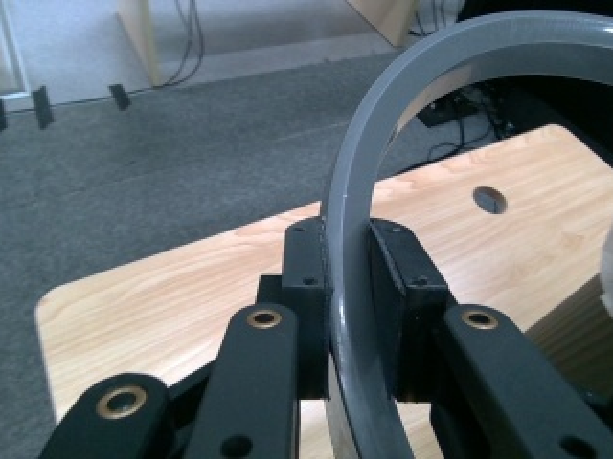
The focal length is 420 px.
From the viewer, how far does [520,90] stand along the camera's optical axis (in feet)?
5.321

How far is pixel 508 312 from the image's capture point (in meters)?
0.468

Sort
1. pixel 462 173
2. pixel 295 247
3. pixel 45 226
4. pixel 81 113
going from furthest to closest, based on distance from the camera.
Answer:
1. pixel 81 113
2. pixel 45 226
3. pixel 462 173
4. pixel 295 247

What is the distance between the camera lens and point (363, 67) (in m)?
1.878

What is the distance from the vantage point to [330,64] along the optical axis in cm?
185.6

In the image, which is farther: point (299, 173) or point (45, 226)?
point (299, 173)

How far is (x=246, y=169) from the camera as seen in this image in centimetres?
141.9

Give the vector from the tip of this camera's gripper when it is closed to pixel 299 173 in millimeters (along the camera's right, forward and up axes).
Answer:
(-32, 1329, 203)

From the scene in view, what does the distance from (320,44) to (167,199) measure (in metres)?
1.124

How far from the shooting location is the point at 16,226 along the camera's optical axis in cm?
116.5

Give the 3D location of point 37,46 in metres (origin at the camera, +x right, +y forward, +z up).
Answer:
(-1.061, 1.631, 0.723)

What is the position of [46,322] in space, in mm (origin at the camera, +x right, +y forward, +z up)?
(-242, 387, -87)

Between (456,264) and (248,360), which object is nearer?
(248,360)

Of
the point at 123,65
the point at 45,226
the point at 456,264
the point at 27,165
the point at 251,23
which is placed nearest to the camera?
the point at 456,264

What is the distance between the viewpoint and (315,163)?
1.481m

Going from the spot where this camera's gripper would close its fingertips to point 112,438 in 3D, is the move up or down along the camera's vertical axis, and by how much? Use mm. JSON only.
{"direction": "down", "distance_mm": 19}

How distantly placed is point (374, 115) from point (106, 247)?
120.3 centimetres

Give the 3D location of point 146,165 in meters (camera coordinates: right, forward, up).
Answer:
(-0.525, 1.366, 0.211)

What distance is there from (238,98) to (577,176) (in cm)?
128.8

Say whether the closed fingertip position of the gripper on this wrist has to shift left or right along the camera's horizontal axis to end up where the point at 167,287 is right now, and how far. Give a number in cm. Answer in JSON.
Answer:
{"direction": "left", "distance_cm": 15.1}

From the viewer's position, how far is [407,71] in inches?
5.33

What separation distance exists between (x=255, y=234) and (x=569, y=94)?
1.454 metres

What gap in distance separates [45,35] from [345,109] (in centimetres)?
126.0

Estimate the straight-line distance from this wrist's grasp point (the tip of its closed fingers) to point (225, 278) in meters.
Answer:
0.344

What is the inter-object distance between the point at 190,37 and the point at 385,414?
2023mm

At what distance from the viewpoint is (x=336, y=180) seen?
10.9 centimetres

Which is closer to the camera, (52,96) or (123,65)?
(52,96)
